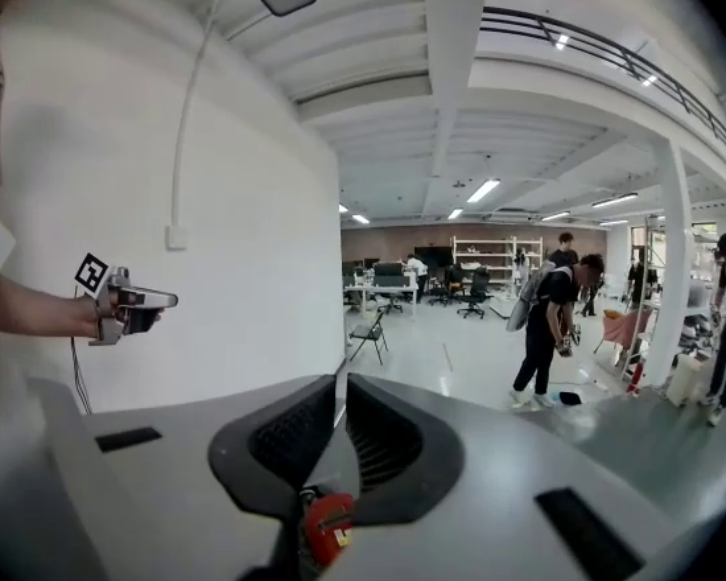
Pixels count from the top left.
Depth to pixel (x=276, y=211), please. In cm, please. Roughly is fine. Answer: About 122 centimeters from the camera.
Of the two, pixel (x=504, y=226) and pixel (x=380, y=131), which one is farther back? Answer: I think pixel (x=504, y=226).
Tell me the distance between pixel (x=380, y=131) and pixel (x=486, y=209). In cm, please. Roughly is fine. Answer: Close to 397 centimeters.
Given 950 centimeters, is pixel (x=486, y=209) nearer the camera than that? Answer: yes
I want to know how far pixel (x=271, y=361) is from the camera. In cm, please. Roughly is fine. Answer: I'd estimate 122 centimeters.
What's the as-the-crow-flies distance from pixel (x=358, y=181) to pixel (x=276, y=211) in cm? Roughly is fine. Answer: It comes to 259 centimeters.
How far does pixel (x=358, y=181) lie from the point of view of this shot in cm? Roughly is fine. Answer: The camera is 331 centimeters from pixel (x=358, y=181).
